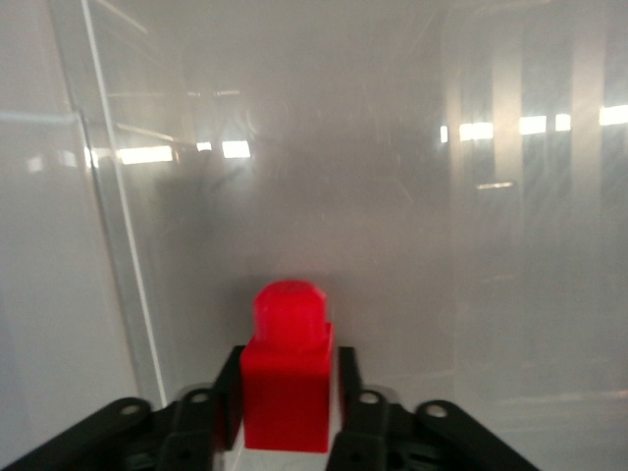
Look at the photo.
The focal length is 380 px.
length of the red block at (287, 378) - 6.2 centimeters
